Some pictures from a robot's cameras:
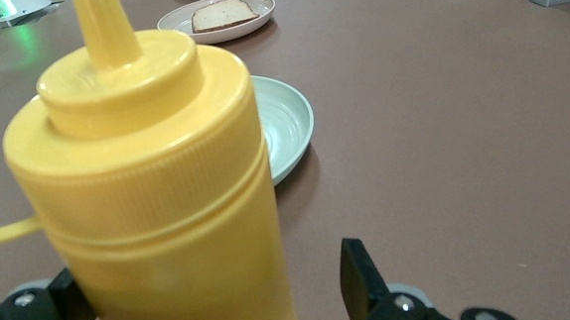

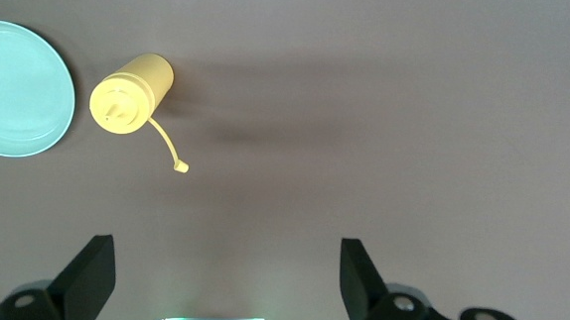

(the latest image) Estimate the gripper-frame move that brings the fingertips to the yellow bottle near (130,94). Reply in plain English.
In gripper coordinates, the offset from the fingertips to the yellow bottle near (130,94) is 11.6 cm to the left, 4.5 cm up and 23.6 cm forward.

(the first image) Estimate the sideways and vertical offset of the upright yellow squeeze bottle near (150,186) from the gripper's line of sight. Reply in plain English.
To line the gripper up with the upright yellow squeeze bottle near (150,186), it should move 1.1 cm to the left and 5.4 cm up.

